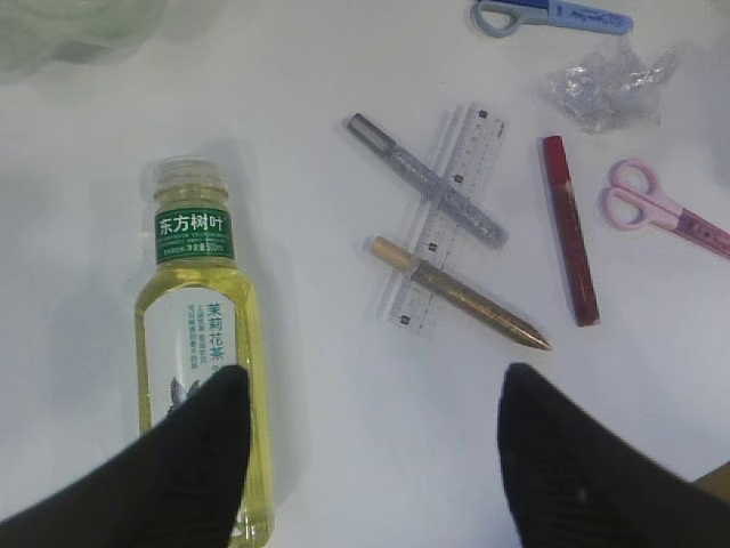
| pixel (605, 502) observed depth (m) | 0.07 |
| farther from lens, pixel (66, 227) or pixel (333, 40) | pixel (333, 40) |
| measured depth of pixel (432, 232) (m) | 0.36 |
